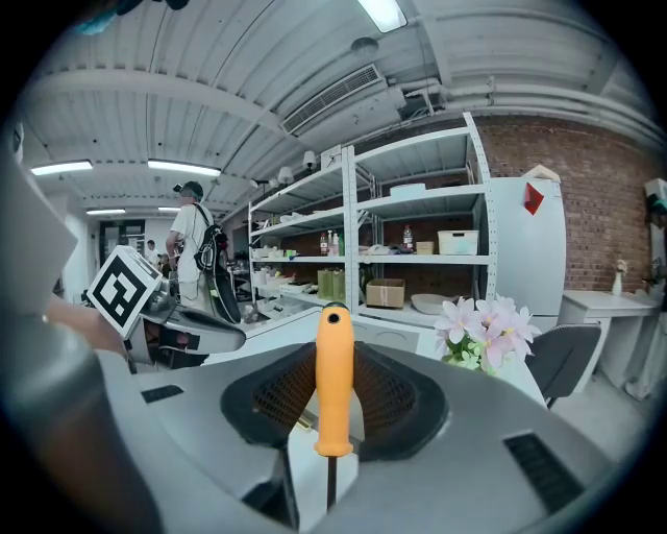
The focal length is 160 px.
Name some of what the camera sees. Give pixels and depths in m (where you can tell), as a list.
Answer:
- person [192, 250]
- screwdriver [335, 381]: 0.092 m

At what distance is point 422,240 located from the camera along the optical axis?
1.483 meters

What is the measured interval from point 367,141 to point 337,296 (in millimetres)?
1950

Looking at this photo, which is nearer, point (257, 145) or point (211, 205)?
point (257, 145)

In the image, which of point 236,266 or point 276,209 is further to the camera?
point 236,266

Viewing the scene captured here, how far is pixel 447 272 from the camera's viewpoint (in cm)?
134.2

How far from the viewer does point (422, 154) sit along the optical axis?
3.365ft

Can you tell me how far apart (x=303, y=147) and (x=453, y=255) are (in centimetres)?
272.0

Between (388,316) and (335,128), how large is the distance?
2.095 m

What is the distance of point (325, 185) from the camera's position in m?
1.704

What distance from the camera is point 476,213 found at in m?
1.042

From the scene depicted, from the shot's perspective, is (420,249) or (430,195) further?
(420,249)

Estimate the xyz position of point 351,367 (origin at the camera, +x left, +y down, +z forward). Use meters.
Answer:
(-0.012, 0.068, 0.096)

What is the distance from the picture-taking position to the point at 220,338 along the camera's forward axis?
0.156m

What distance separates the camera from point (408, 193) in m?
0.952

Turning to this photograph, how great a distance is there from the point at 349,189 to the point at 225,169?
2964 mm

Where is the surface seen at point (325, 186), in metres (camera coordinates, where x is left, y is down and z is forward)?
(0.101, -0.953, 1.737)

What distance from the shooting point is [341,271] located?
1.396 m
